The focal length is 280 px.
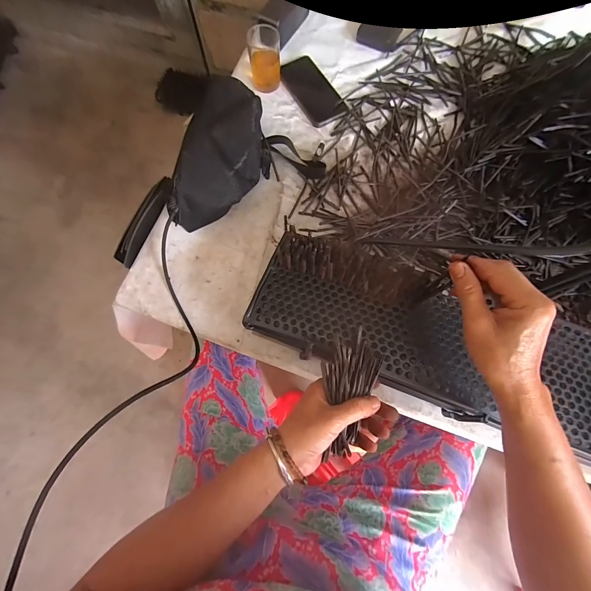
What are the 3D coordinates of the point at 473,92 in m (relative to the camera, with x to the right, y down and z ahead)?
(0.331, -0.378, 0.529)

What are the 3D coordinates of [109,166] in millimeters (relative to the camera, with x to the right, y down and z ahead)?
(-879, -607, 1341)

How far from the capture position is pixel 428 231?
0.47 meters

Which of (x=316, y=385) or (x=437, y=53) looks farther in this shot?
(x=437, y=53)

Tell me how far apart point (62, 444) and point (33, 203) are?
102.1cm

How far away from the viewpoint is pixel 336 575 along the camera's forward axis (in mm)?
283

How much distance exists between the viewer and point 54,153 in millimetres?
1308

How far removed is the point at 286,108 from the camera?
0.55 metres

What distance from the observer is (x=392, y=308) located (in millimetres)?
349

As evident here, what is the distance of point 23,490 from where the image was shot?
91.1 centimetres

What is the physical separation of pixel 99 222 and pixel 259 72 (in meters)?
1.19

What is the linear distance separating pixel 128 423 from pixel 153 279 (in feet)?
2.47

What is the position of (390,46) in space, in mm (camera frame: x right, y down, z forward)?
(194, -512, 584)

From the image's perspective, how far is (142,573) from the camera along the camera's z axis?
245mm

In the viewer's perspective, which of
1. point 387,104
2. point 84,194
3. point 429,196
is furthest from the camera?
point 84,194

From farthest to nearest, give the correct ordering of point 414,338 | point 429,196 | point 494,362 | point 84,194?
1. point 84,194
2. point 429,196
3. point 414,338
4. point 494,362

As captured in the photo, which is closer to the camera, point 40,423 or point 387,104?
point 387,104

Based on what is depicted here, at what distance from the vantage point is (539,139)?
45.2 cm

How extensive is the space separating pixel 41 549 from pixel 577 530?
130.1 cm

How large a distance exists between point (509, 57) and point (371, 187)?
15.83 inches

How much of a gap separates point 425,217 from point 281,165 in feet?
0.86

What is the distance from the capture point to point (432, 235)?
464mm

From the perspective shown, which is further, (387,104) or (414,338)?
(387,104)
